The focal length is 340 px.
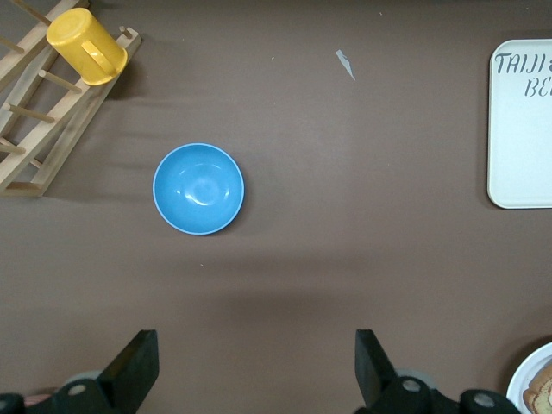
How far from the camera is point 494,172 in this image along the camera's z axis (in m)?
0.54

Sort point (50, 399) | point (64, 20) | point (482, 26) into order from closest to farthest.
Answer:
1. point (50, 399)
2. point (64, 20)
3. point (482, 26)

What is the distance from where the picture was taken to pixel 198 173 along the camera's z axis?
0.53 metres

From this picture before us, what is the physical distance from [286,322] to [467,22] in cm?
56.4

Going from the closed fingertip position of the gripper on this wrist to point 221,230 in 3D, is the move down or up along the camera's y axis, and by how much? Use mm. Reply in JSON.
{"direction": "up", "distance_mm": 30}

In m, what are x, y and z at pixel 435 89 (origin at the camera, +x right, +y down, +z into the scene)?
(0.252, -0.195, 0.532)

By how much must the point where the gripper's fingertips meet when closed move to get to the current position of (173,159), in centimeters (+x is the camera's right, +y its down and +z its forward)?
(-14.8, -13.9, 33.8)

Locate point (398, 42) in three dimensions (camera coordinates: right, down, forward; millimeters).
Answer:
(191, -268, 528)

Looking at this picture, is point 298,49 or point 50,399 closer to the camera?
point 50,399

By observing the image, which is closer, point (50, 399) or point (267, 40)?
point (50, 399)

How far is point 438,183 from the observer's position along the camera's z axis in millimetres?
542

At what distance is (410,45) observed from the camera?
528 millimetres

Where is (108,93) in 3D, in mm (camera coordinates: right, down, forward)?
(-275, -189, 534)

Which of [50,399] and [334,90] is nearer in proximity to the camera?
[50,399]

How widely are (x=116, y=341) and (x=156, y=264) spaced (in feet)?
0.50

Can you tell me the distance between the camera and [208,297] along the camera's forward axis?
556mm

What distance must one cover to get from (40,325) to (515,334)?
80.3 centimetres

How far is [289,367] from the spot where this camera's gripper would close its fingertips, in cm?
44.8

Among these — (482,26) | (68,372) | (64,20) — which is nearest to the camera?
(64,20)

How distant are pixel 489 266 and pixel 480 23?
0.39 metres

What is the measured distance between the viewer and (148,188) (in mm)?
544

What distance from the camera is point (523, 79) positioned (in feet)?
1.74

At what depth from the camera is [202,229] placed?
1.689ft

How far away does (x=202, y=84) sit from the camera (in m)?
0.53

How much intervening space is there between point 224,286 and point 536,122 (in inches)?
22.57

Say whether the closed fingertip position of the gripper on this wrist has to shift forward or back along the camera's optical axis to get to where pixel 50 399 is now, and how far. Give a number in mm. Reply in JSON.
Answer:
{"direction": "back", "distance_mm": 62}

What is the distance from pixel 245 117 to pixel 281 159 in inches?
3.47
